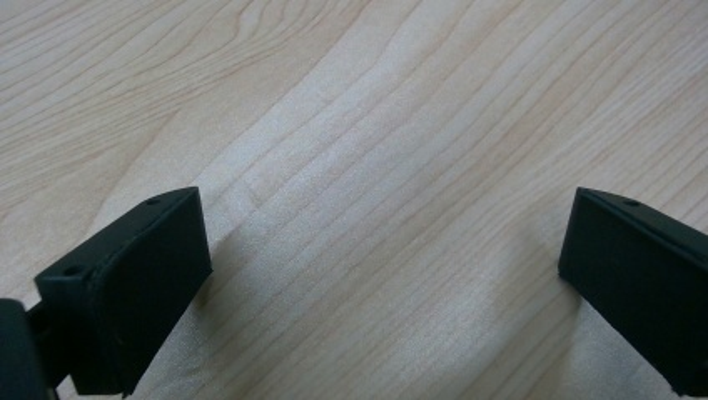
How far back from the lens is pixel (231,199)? 10.3 centimeters
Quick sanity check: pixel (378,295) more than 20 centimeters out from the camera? no
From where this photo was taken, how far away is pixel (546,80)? 12.1 centimeters
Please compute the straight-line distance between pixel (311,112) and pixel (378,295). 6.0 centimeters
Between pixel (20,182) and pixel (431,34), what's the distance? 13.8 centimeters
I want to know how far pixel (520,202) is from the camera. 10.3 centimeters
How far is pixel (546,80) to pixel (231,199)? 10.9 centimeters
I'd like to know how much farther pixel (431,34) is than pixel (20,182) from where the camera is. 2.4 centimeters
